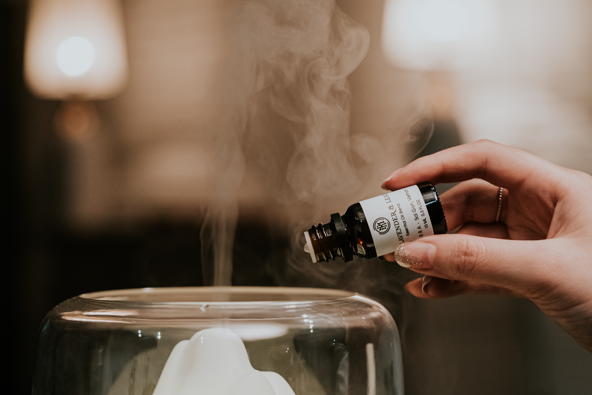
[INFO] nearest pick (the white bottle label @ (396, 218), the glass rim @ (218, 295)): the white bottle label
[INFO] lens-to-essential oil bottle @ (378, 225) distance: 20.2 centimetres
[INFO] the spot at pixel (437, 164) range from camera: 24.2 centimetres
